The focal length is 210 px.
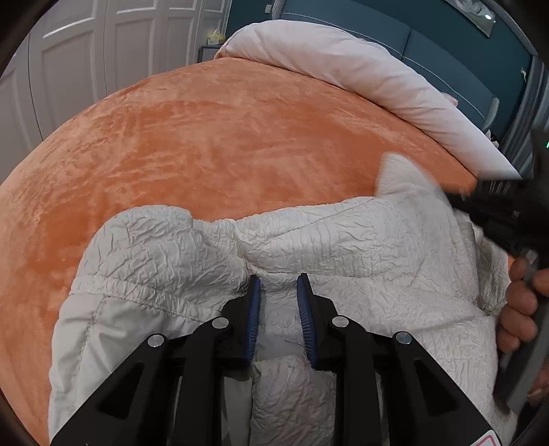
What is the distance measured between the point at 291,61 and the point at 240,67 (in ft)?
0.690

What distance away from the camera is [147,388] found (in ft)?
0.131

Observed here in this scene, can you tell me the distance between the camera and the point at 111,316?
6.9 centimetres

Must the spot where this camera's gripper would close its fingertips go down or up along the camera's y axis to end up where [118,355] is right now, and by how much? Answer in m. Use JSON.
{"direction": "down", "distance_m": 0.023}

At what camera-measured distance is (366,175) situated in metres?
0.238

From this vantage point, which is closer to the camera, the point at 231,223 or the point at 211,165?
the point at 231,223

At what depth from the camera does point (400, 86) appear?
19.32 inches

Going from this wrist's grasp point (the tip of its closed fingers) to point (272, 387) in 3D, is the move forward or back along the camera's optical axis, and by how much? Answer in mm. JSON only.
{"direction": "back", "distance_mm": 52}

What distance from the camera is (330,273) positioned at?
5.15 inches

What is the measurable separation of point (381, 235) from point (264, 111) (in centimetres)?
25.2

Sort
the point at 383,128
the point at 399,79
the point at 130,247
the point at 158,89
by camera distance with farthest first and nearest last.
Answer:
the point at 399,79 > the point at 383,128 > the point at 158,89 > the point at 130,247

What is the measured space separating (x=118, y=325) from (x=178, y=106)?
0.949ft

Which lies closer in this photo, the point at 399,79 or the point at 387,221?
the point at 387,221

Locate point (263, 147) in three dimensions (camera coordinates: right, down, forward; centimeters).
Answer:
(-1.4, -9.0, 21.9)

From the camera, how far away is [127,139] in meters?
0.176

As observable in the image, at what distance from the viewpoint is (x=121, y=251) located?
84 millimetres

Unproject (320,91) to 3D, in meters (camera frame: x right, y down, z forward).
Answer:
(0.119, -0.372, 0.473)

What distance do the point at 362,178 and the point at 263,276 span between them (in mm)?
178

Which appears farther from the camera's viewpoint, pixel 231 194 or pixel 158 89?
pixel 158 89

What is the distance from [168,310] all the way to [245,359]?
0.166 feet

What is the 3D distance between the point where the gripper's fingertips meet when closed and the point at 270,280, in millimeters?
11

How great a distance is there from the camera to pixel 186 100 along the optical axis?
0.259 m

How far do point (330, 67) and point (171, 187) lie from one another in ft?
2.272

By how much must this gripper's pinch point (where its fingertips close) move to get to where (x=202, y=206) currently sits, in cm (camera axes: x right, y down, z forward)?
(-5.5, -5.2, 2.0)

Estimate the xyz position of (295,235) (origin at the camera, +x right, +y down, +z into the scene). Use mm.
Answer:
(11, 3, 130)

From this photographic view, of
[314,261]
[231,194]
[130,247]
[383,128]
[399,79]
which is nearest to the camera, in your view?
[130,247]

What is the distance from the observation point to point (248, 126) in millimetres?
243
